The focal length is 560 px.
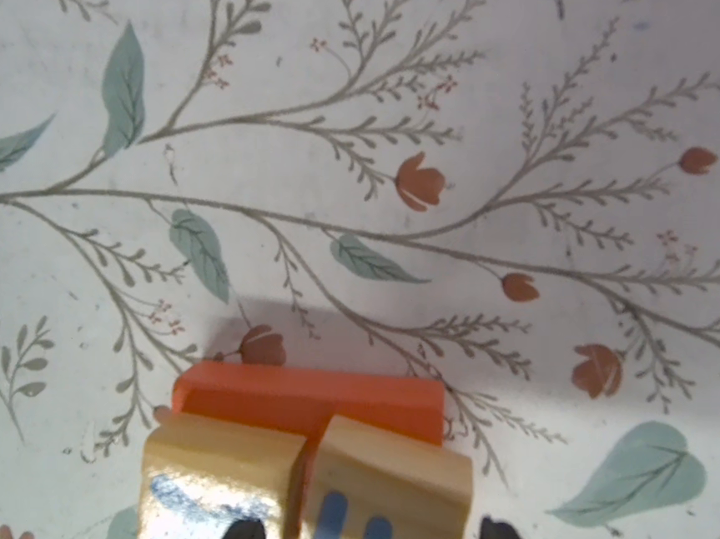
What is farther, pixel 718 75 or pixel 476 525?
pixel 476 525

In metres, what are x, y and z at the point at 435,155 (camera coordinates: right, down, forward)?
(0.017, -0.024, 0.124)

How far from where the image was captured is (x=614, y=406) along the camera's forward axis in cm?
12.6

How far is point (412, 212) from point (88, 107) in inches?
3.22

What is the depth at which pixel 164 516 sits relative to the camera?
114 millimetres

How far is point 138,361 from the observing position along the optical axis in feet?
0.470

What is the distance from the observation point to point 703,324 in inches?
4.75

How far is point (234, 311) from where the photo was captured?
0.450 feet

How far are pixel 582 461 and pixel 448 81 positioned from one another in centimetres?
8.6

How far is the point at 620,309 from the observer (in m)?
0.123

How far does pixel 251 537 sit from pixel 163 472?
30 millimetres

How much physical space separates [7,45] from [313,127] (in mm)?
79

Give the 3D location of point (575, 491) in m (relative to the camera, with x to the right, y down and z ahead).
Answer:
(0.050, 0.048, 0.131)

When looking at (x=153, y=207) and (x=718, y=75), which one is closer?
(x=718, y=75)

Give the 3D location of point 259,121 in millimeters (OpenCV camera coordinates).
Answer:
(-23, -33, 129)

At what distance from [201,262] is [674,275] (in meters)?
0.108

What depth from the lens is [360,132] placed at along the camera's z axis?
0.126m

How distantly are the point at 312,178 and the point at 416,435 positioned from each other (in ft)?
0.190

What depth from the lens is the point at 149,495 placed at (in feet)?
0.373

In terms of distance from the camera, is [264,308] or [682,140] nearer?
[682,140]

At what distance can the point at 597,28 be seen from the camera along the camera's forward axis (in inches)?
4.53
